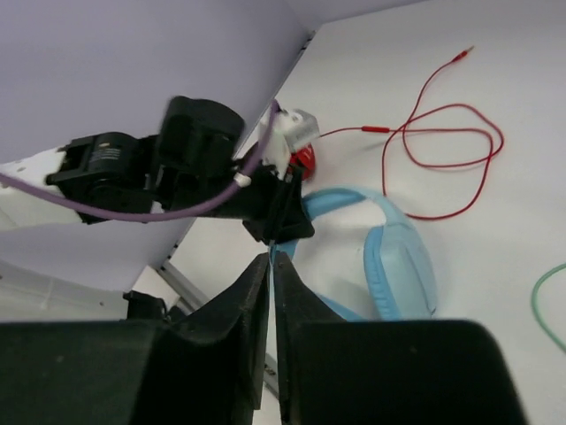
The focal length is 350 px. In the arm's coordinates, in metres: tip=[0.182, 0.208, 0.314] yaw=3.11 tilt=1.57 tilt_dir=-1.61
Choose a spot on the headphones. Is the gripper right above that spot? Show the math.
Headphones: pixel (398, 265)
Where the gripper would land: (464, 394)
Gap right in the image ≈ -0.005 m
Gap up in the image ≈ 0.101 m
Image right, in the arm's axes = (cos(yaw), sin(yaw)) = (cos(3.11), sin(3.11)) = (-1.000, 0.032)
Image up, in the arm's axes = (-sin(yaw), cos(yaw)) = (-0.032, -1.000)
Move = gap right × image right + gap up × image up = -0.005 × (-1.000, 0.032) + 0.101 × (-0.032, -1.000) = (0.002, -0.101) m
New position = tip + move = (0.182, 0.208) + (0.002, -0.101) = (0.184, 0.107) m
Distance to move = √(0.002² + (-0.101)²) = 0.101 m
Lined up (within 0.02 m)? 0.101 ≥ 0.02, so no
